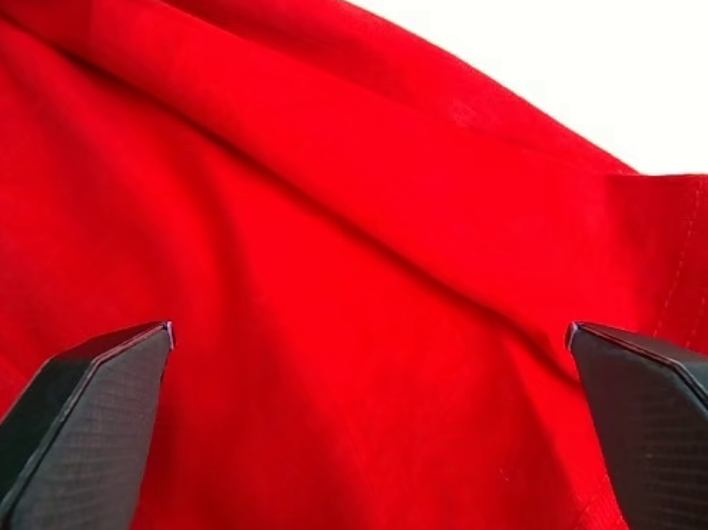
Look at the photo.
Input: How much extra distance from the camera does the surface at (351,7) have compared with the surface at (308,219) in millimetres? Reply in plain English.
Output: Behind the surface at (308,219), at a greater camera distance, sits the surface at (351,7), by 21 mm.
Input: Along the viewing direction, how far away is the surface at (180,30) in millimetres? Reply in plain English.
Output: The estimated depth of the surface at (180,30) from the camera is 143 mm.
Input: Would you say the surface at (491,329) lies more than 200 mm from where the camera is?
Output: No.
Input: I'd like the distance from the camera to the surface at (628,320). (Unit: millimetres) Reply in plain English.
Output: The estimated depth of the surface at (628,320) from the camera is 121 mm.
